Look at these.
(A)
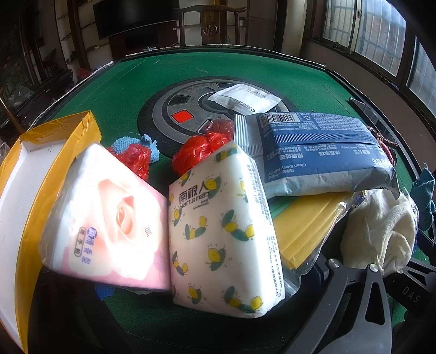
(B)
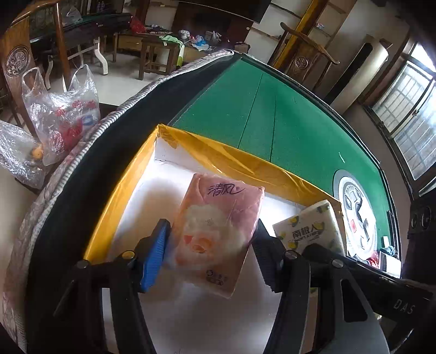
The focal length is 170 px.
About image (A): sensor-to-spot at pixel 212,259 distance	64 millimeters.
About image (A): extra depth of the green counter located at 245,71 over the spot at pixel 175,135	137 millimeters.
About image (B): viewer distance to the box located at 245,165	150 millimeters.
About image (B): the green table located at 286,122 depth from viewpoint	282 millimeters.
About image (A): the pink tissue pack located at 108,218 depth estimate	59 millimeters.
